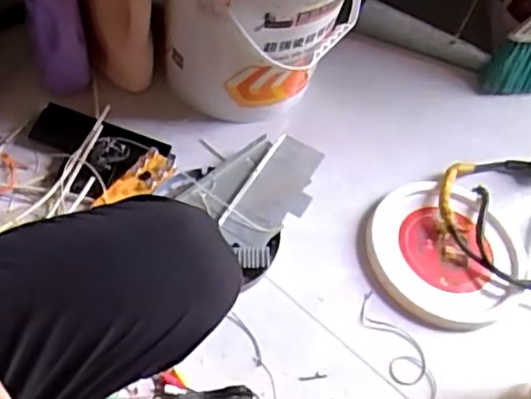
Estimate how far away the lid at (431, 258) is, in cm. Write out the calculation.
Edge pixels: (362, 254), (522, 254)
Actual size: about 23.6 cm
Size in the image = 522 - 362 = 160 px
Focal length: about 630 px
Distance = focal length * actual size / size in the image = 630 * 23.6 / 160 = 92.9 cm
